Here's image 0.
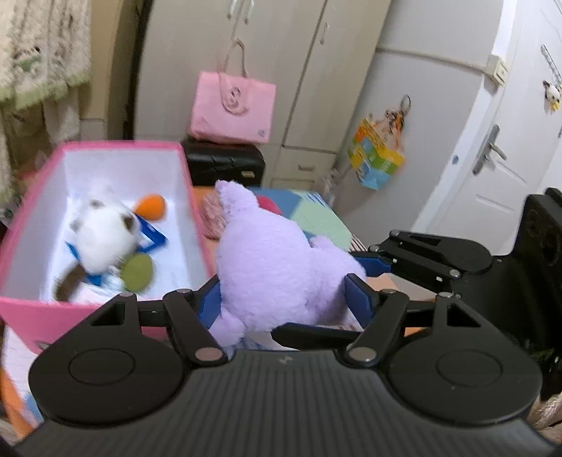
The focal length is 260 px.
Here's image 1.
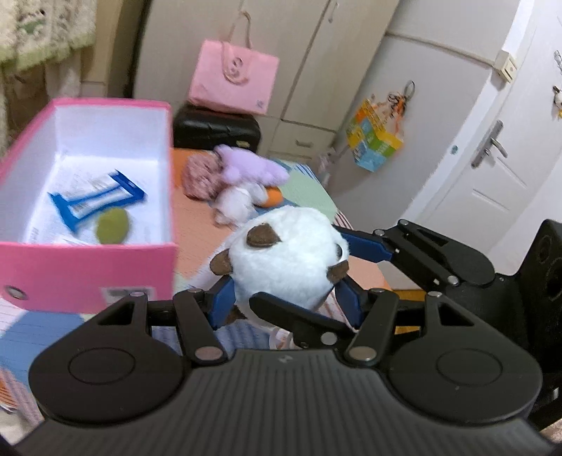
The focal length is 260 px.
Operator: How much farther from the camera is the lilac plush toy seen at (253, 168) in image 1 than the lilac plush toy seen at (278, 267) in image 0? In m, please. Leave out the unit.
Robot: 0.22
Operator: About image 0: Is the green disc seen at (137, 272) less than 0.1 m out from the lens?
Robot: No
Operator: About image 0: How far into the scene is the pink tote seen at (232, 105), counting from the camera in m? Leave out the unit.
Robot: 0.92
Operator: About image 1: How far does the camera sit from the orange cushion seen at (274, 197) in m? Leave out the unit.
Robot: 0.40
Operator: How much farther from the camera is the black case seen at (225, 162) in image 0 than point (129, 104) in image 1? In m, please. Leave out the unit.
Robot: 0.63
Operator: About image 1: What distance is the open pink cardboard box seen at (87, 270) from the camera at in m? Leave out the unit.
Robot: 0.15
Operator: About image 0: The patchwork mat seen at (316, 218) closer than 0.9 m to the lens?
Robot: Yes
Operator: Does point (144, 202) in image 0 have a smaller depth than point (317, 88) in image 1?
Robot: Yes
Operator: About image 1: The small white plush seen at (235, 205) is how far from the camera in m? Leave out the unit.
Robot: 0.34
